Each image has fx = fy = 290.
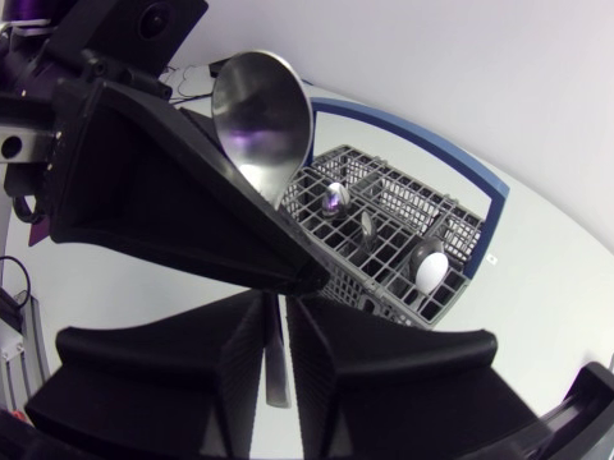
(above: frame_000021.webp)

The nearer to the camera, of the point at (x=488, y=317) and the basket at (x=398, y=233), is the basket at (x=398, y=233).
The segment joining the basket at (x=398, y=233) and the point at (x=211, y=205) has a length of 214 mm.
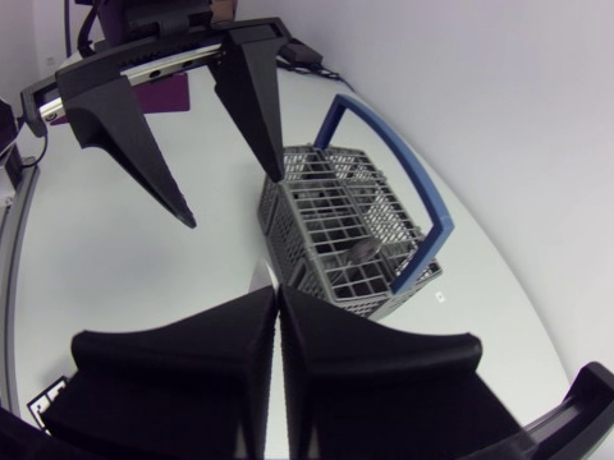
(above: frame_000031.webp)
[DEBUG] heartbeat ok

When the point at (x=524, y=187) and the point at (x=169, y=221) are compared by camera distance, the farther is the point at (x=524, y=187).
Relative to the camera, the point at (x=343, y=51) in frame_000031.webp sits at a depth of 905 mm.
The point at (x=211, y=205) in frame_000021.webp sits 81 mm from the camera.
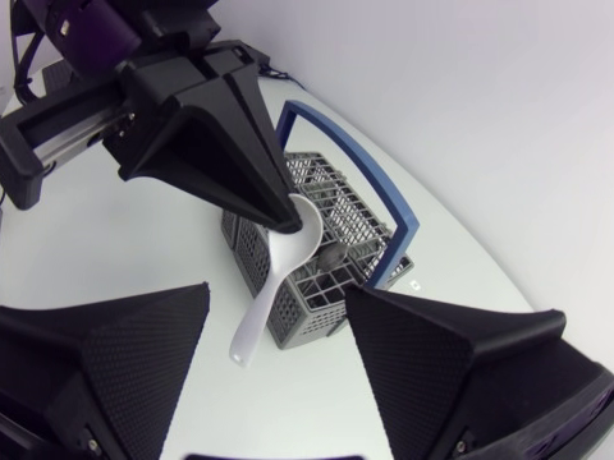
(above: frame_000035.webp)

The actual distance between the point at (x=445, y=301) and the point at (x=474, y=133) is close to 369 mm.
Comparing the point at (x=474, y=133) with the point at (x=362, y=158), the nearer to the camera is the point at (x=362, y=158).
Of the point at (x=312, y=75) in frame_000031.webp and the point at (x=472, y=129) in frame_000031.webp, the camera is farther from the point at (x=312, y=75) in frame_000031.webp.
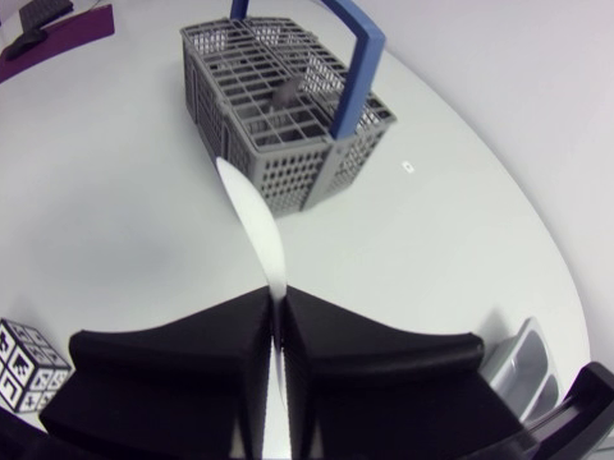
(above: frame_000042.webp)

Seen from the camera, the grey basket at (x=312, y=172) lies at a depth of 249 mm.
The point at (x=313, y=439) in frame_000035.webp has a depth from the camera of 265 mm.
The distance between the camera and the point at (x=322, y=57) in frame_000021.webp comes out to 765 mm.
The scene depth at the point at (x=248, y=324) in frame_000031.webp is 63 mm.
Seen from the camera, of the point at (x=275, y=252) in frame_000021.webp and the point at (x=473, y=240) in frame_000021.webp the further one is the point at (x=473, y=240) in frame_000021.webp.
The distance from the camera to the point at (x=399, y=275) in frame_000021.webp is 231 mm.
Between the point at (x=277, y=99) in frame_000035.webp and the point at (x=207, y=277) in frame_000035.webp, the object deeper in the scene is the point at (x=277, y=99) in frame_000035.webp.
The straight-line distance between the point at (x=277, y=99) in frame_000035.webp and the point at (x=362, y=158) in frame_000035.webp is 655 mm.
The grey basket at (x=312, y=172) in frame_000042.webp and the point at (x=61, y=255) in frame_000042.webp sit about 272 mm from each other.
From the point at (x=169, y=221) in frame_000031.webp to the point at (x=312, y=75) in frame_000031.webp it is 770 mm.
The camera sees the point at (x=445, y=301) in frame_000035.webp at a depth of 456 mm.
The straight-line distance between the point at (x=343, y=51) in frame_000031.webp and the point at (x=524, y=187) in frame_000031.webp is 765 mm.
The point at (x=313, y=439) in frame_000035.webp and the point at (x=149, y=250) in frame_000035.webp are 327 mm apart.
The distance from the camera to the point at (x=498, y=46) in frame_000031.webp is 449 mm.
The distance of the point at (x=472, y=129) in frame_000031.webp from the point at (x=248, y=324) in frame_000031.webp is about 715 mm.
